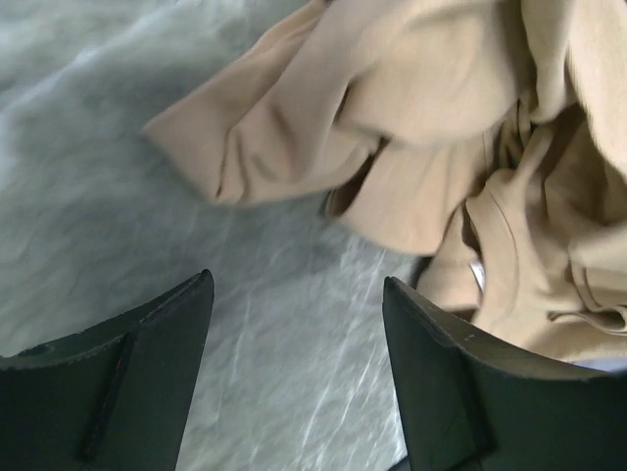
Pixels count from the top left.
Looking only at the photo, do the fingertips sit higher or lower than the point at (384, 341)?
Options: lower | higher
higher

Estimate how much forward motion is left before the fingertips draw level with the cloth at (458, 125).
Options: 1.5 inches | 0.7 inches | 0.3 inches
1.5 inches

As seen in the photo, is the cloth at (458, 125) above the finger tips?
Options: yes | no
yes

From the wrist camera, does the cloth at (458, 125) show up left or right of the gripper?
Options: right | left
right

